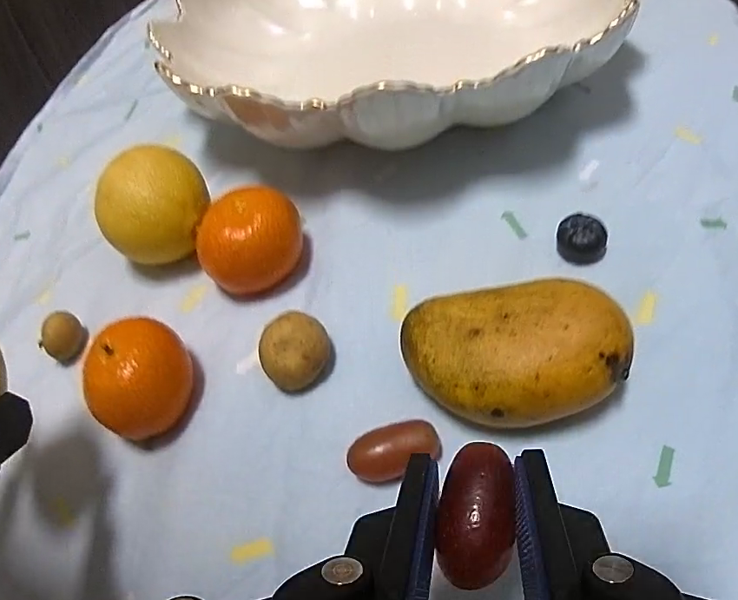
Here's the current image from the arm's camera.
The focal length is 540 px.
### Camera-to-mango at x=517, y=352 range?
The camera is 15.4 cm from the mango at x=517, y=352.

### Which is the more distant of the small dark red fruit at x=477, y=516 and the cherry tomato at x=393, y=448?
the cherry tomato

### Find the distance between the lemon at x=152, y=205 and the camera.
That's 21.6 cm.

### Camera-to-blueberry at x=582, y=238 range?
Somewhere near 19.8 cm.

### camera to the orange at x=250, y=240 distance pls
The camera is 20.7 cm from the orange at x=250, y=240.

